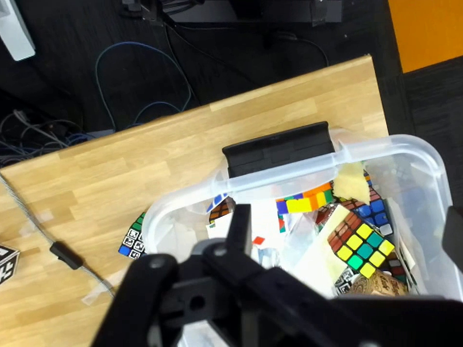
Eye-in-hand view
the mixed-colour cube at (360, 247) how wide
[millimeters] 75 millimeters.
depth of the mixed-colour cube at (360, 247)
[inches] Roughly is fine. 17 inches.
